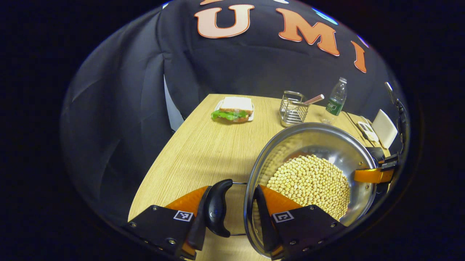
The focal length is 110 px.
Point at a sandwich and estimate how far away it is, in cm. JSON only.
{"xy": [236, 108], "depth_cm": 32.9}
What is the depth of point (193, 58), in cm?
47.2
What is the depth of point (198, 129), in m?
0.33
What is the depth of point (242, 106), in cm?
34.0
